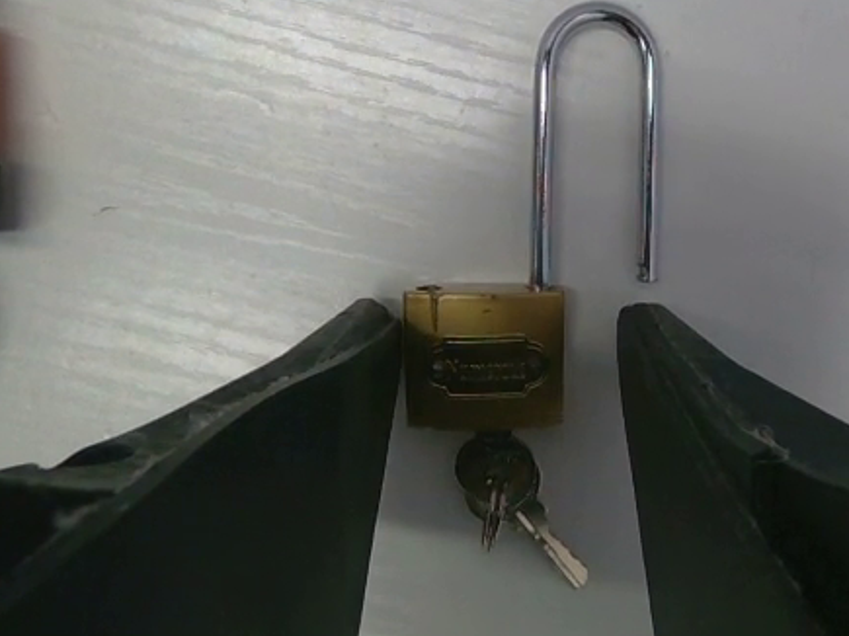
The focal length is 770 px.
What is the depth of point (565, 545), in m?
0.155
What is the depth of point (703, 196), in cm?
15.0
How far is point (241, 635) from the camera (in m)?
0.069
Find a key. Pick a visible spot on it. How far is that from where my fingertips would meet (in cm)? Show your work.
Where the fingertips would meet: pixel (507, 318), depth ≈ 14.9 cm
Key: pixel (531, 516), depth ≈ 15.3 cm
Ahead = object depth - fingertip depth = 15.3 - 14.9 = 0.4 cm
Right of the fingertips ≈ 0.5 cm
Down from the fingertips ≈ 4.0 cm
Total distance = sqrt(ahead^2 + right^2 + down^2) = sqrt(0.4^2 + 0.5^2 + 4.0^2) = 4.1 cm
